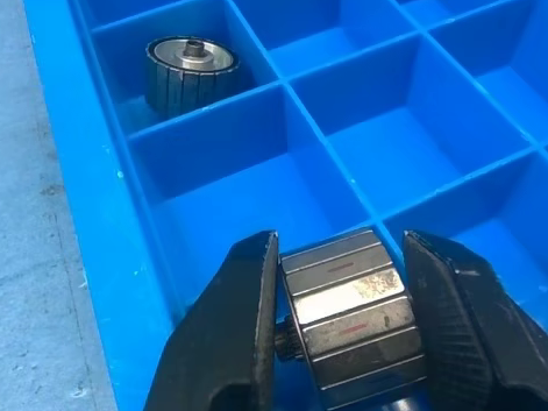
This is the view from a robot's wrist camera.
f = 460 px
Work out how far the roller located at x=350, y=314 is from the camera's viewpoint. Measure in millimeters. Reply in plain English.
From where the picture was taken, the roller located at x=350, y=314 is about 85 millimeters away.
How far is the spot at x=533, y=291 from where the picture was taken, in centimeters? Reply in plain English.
The camera is separated from the spot at x=533, y=291 by 13.1 centimeters.
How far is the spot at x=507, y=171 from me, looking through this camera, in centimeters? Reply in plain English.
Looking through the camera, the spot at x=507, y=171 is about 12.0 centimeters away.
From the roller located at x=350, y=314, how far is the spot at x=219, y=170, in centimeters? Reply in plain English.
The spot at x=219, y=170 lies at a distance from the roller located at x=350, y=314 of about 7.9 centimeters.
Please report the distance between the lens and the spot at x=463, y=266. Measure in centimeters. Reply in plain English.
In this image, the depth of the spot at x=463, y=266 is roughly 7.4 centimeters.
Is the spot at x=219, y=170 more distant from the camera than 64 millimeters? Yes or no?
yes
